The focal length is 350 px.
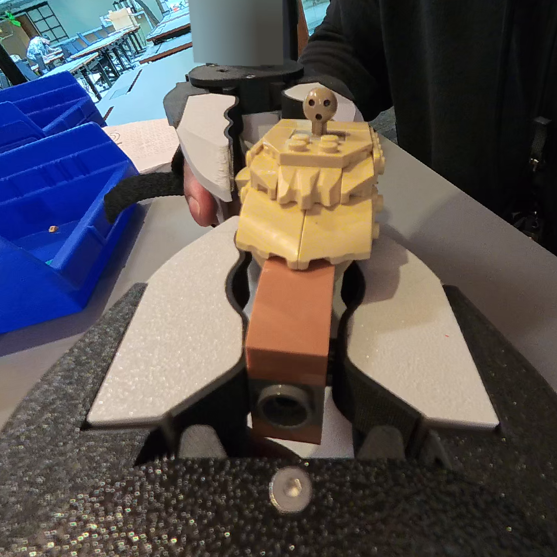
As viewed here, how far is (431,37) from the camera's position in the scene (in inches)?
9.20

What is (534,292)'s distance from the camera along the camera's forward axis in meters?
0.192

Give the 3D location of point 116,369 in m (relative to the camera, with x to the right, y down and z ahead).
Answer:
(-0.032, 0.017, 0.073)

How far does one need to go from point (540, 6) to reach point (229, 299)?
0.232m

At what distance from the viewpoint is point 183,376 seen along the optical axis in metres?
0.072

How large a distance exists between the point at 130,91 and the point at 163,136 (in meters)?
1.377

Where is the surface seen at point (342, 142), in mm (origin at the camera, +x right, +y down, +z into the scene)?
(18, -38, 92)

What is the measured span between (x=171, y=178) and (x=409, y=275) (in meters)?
0.152

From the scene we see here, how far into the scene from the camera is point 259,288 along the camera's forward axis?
7.8 centimetres

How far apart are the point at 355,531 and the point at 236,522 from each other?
0.050 feet

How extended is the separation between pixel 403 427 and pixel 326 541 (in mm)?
25

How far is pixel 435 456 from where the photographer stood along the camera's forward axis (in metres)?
0.061

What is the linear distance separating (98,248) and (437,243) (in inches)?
11.54

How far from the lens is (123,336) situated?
8.0 cm

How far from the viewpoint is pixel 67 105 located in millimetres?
682

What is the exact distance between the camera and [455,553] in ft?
0.148

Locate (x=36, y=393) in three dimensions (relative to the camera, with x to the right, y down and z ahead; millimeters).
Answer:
(-44, 21, 70)

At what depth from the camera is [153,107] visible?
108.4 centimetres
